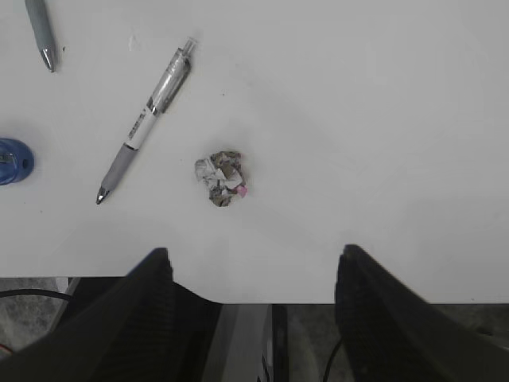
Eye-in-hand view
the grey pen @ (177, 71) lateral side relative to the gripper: Left.
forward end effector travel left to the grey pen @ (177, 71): 8 inches.
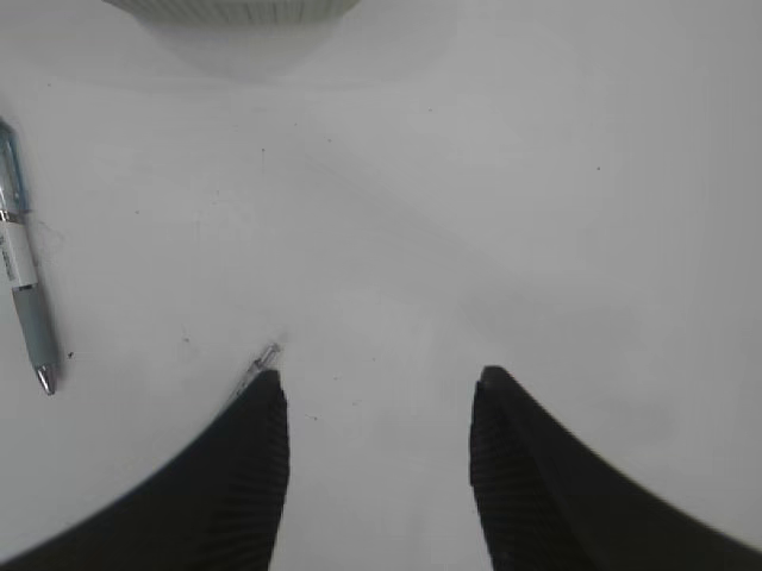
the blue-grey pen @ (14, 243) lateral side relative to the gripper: Left.
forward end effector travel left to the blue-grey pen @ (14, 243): 7 inches.
